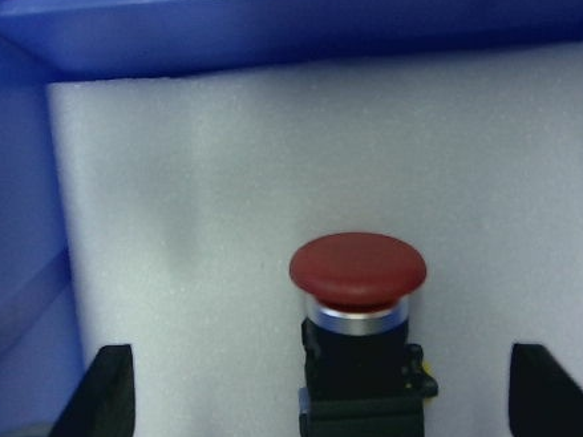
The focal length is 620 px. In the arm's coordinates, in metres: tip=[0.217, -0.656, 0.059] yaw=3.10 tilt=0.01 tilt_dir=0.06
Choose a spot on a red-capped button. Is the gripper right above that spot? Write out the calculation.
Red-capped button: at (351, 271)
Going straight down, the gripper lands at: (325, 340)
Error right in the picture ~ 0.007 m
Error up in the picture ~ 0.019 m
Picture right, in the arm's axes = (cos(yaw), sin(yaw)) = (cos(3.10), sin(3.10)) = (-0.999, 0.042)
Picture up, in the arm's axes = (-sin(yaw), cos(yaw)) = (-0.042, -0.999)
Move = error right * picture right + error up * picture up = 0.007 * (-0.999, 0.042) + 0.019 * (-0.042, -0.999) = (-0.008, -0.019) m
New position = tip + move = (0.217, -0.656) + (-0.008, -0.019) = (0.209, -0.675) m
Length of the move = sqrt((-0.008)**2 + (-0.019)**2) = 0.021 m
Lined up (within 0.02 m)? 0.021 >= 0.02, so no
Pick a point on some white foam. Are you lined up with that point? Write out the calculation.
White foam: at (469, 156)
Going straight down, the gripper lands at: (325, 340)
Error right in the picture ~ 0.046 m
Error up in the picture ~ 0.046 m
Picture right, in the arm's axes = (cos(yaw), sin(yaw)) = (cos(3.10), sin(3.10)) = (-0.999, 0.042)
Picture up, in the arm's axes = (-sin(yaw), cos(yaw)) = (-0.042, -0.999)
Move = error right * picture right + error up * picture up = 0.046 * (-0.999, 0.042) + 0.046 * (-0.042, -0.999) = (-0.048, -0.044) m
New position = tip + move = (0.217, -0.656) + (-0.048, -0.044) = (0.169, -0.700) m
Length of the move = sqrt((-0.048)**2 + (-0.044)**2) = 0.065 m
Lined up (within 0.02 m)? 0.065 >= 0.02, so no
